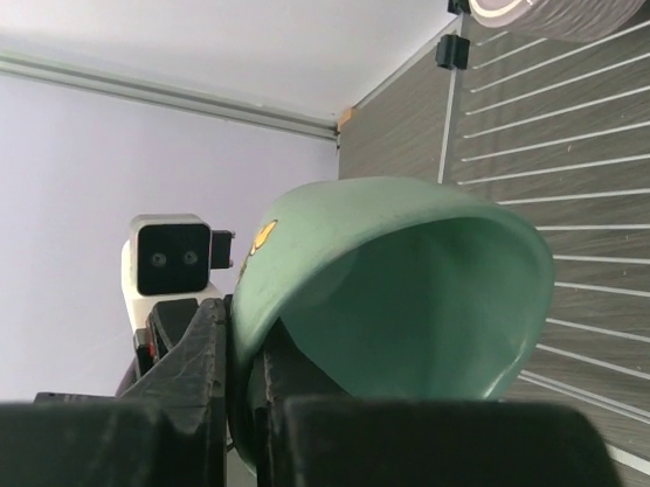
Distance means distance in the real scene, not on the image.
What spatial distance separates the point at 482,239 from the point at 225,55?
723mm

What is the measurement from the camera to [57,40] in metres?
0.74

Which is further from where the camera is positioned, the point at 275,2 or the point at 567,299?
the point at 275,2

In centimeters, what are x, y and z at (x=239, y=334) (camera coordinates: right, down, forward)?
(-1.9, 2.0, 11.0)

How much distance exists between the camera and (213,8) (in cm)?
67.2

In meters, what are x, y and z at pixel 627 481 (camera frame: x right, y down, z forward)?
(0.215, 0.172, 0.389)

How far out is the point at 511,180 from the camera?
53.7cm

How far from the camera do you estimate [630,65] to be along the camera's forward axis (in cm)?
43.7

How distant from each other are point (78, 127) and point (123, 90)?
100 millimetres

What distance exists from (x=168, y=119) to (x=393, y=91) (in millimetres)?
391

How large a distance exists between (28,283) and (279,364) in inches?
31.27

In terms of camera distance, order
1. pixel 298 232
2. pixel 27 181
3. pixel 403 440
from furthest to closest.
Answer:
1. pixel 27 181
2. pixel 298 232
3. pixel 403 440

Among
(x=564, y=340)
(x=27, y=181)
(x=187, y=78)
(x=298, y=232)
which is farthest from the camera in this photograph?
(x=187, y=78)

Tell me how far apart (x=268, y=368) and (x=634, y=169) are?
0.42 m

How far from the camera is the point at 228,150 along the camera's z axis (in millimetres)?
921

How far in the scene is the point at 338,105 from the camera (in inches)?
36.40

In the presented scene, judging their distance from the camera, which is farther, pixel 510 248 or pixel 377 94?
pixel 377 94

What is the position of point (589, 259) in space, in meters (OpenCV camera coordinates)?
(0.213, 0.014, 0.443)

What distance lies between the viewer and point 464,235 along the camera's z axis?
0.501ft

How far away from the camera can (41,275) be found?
75.1 centimetres

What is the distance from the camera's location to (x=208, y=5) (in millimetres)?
665

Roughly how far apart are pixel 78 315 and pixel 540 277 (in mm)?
781

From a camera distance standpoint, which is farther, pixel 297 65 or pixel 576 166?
pixel 297 65
